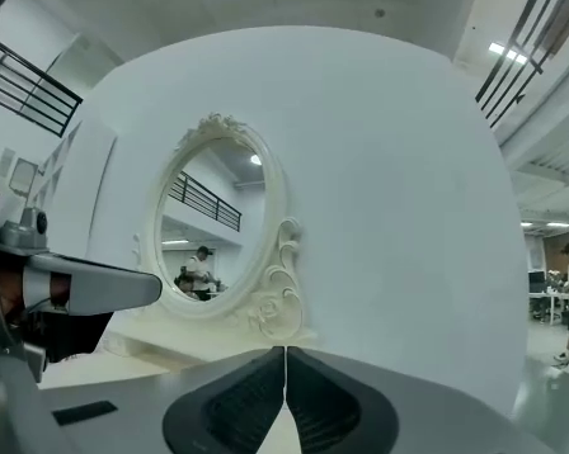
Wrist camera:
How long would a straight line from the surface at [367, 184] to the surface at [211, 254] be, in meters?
Estimated: 0.512 meters.

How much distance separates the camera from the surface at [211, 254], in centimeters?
I'd estimate 58.4 centimeters.

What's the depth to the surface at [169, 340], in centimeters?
Roughly 40.7 centimeters.

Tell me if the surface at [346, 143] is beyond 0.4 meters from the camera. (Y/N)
Y

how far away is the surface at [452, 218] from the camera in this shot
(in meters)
I'd say 0.424 meters.

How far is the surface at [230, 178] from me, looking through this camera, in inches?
I'd say 25.2 inches.

